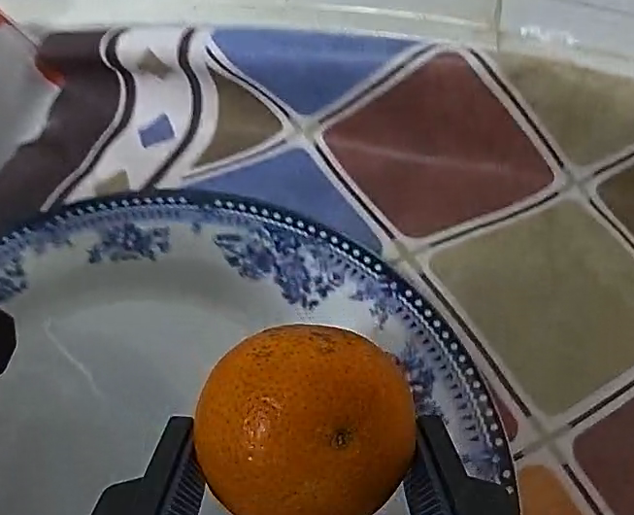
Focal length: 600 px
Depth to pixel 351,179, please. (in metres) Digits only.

0.228

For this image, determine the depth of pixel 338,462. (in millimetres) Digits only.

95

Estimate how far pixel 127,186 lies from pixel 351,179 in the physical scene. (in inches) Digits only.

3.5

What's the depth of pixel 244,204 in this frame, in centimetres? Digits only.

20.2

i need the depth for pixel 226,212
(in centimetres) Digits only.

20.2

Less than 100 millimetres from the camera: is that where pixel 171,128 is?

no

